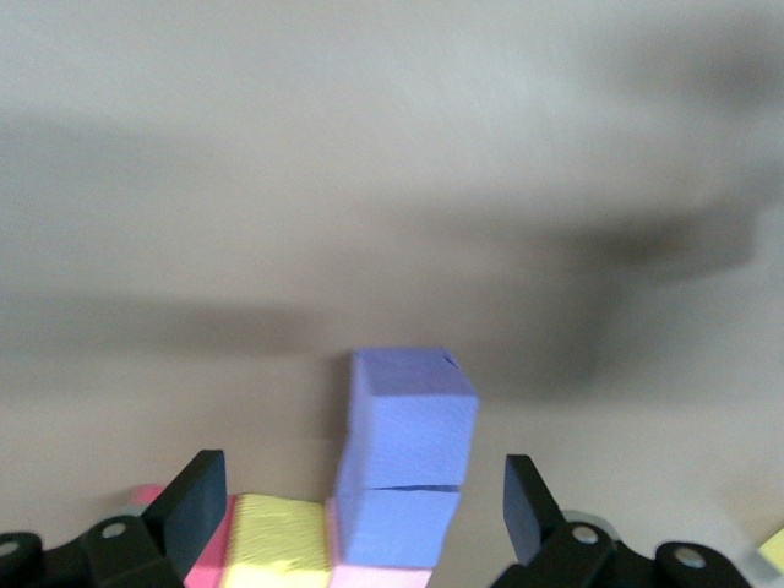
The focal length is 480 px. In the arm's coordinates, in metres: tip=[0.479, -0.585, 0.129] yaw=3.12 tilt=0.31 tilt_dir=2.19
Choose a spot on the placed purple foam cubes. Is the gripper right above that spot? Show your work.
Placed purple foam cubes: pixel (403, 453)
Spot straight below the gripper: (335, 327)
Offset right in the image ≈ 0.029 m
Offset up in the image ≈ -0.050 m
Image right, in the arm's axes = (cos(yaw), sin(yaw)) = (cos(3.12), sin(3.12)) = (-1.000, 0.022)
Image up, in the arm's axes = (-sin(yaw), cos(yaw)) = (-0.022, -1.000)
Move = offset right × image right + offset up × image up = 0.029 × (-1.000, 0.022) + (-0.050) × (-0.022, -1.000) = (-0.028, 0.051) m
Goal = tip + move = (0.479, -0.585) + (-0.028, 0.051) = (0.451, -0.534) m
Distance to move = √((-0.028)² + 0.051²) = 0.058 m
Lined up (within 0.02 m)? 0.058 ≥ 0.02, so no
